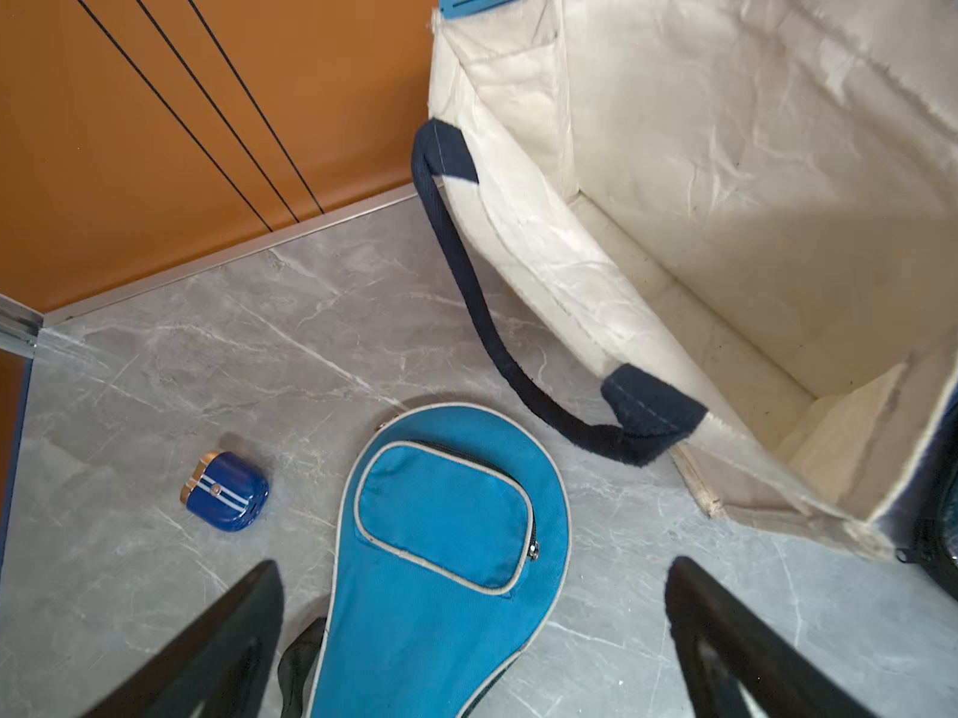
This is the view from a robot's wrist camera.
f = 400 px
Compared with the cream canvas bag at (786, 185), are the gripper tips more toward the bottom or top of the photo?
bottom
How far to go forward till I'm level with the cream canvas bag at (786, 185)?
217 millimeters
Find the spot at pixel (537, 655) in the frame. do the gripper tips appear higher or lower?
higher
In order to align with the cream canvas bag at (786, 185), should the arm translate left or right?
right
